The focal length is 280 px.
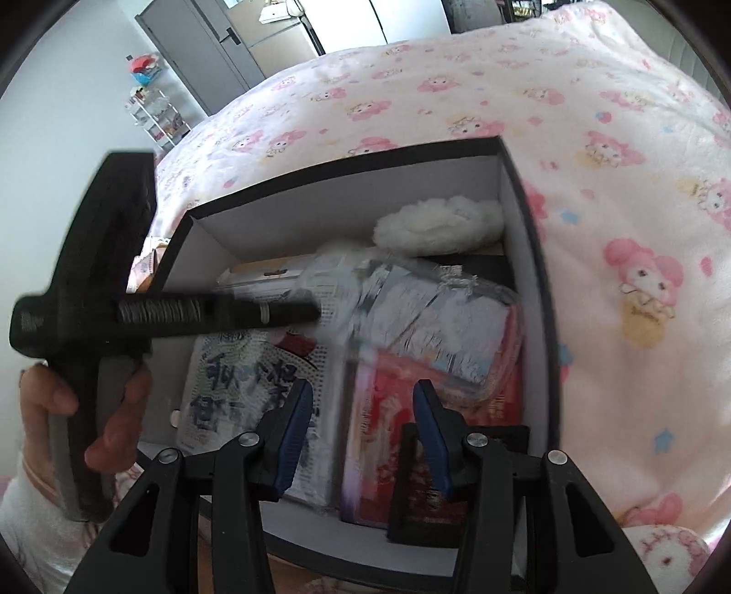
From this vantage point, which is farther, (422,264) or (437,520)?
(422,264)

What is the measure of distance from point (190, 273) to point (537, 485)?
0.315 metres

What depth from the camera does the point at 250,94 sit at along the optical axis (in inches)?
30.20

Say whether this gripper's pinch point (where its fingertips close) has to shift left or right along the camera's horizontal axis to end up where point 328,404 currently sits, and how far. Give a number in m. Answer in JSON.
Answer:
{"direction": "left", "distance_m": 0.023}

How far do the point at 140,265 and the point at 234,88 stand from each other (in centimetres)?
251.0

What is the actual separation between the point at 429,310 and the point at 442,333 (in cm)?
1.7

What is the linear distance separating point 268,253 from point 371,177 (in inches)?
6.00

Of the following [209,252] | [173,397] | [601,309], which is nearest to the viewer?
[601,309]

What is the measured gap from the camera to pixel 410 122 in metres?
0.353

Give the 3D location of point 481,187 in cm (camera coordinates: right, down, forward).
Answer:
(8.7, -9.1, 17.7)

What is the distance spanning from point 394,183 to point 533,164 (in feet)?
0.629

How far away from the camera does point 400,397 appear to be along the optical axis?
162mm

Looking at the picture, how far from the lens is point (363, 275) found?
0.203 meters

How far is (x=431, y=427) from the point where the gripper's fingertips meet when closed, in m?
0.047

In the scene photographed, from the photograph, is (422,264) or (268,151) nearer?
(422,264)

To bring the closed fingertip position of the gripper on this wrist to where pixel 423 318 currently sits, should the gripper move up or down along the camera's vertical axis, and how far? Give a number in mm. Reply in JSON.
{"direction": "up", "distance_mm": 33}

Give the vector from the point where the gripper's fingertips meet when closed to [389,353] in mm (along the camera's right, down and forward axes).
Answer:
(16, -12, 40)

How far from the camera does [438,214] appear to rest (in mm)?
176

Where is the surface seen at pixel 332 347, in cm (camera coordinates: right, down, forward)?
(-2.0, 2.4, 19.2)

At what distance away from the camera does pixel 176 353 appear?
0.237 meters

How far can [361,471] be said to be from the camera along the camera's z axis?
0.497ft

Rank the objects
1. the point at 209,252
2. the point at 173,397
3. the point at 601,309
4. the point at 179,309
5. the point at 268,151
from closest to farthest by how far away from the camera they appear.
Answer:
the point at 179,309 → the point at 601,309 → the point at 173,397 → the point at 209,252 → the point at 268,151

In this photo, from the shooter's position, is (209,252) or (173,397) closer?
(173,397)

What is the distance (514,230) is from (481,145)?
0.061 metres

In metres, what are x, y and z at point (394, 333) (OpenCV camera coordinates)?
(0.020, 0.013, 0.172)

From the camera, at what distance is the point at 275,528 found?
0.113 meters

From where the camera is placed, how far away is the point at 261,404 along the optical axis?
19.6 cm
